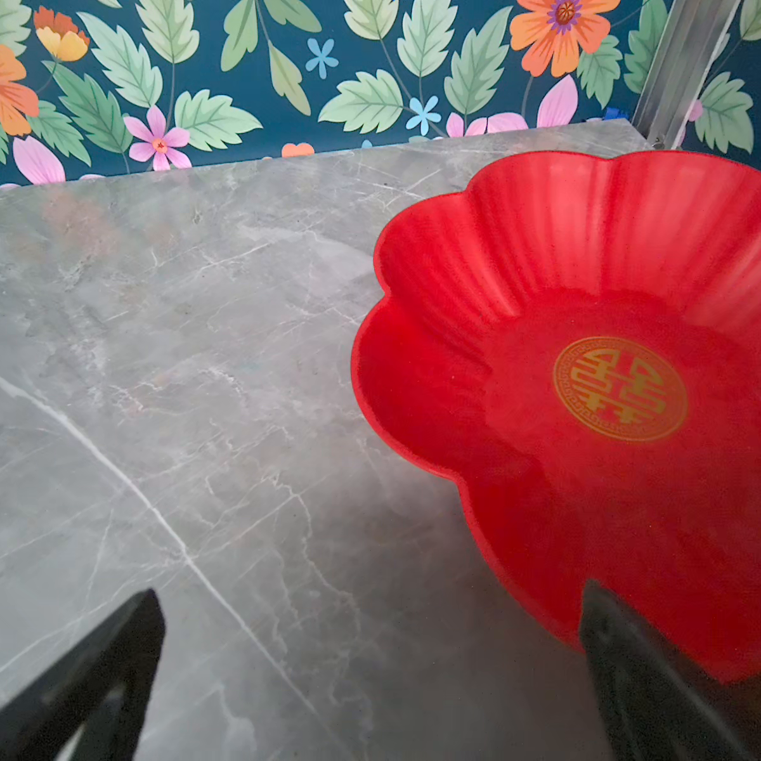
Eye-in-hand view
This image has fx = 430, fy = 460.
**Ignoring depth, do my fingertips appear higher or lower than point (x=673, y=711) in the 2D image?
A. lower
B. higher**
B. higher

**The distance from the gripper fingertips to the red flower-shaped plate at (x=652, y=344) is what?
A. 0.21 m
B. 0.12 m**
A. 0.21 m

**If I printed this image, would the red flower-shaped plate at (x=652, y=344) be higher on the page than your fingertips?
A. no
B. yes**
B. yes

